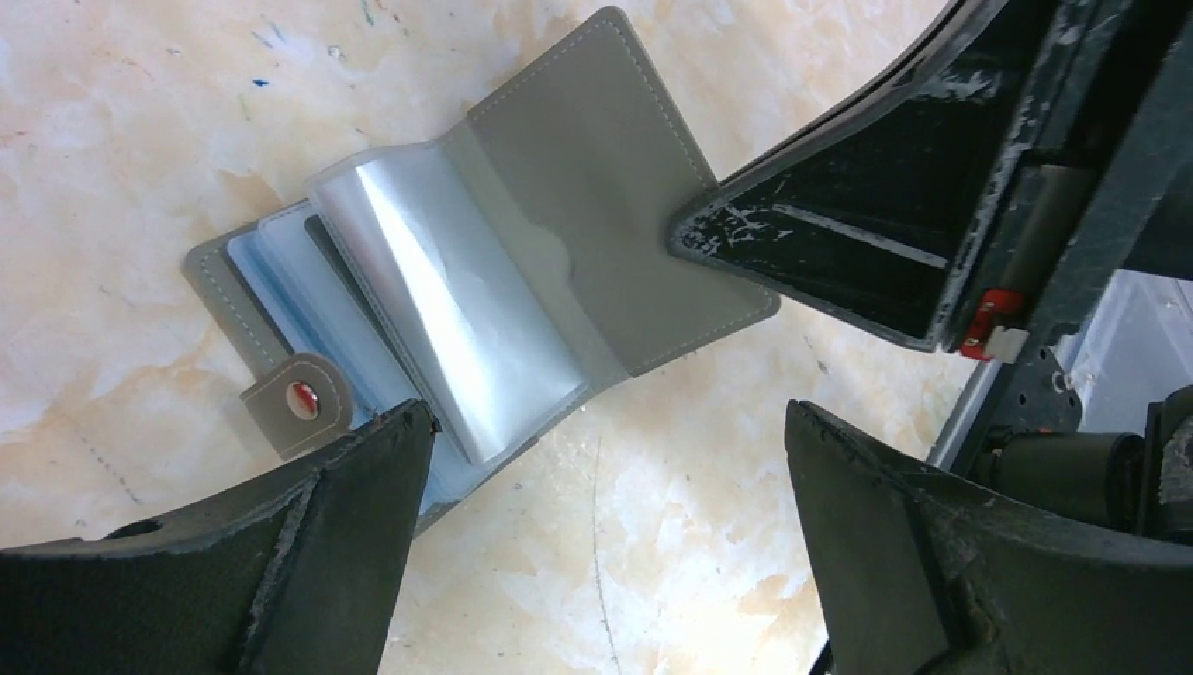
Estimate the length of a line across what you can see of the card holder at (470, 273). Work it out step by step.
Physical span ≈ 10.0 cm
Edge pixels: (406, 146), (565, 415)
Apparent span = √((565 − 406)² + (415 − 146)²) = 312 px
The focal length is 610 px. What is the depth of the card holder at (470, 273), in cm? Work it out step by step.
Depth = focal length × physical span / apparent span = 610 × 10.0 / 312 = 19.6 cm
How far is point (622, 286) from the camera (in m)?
0.20
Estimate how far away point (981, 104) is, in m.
0.13
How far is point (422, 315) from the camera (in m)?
0.17
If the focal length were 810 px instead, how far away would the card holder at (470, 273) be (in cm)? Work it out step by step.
Depth = focal length × physical span / apparent span = 810 × 10.0 / 312 = 26.0 cm
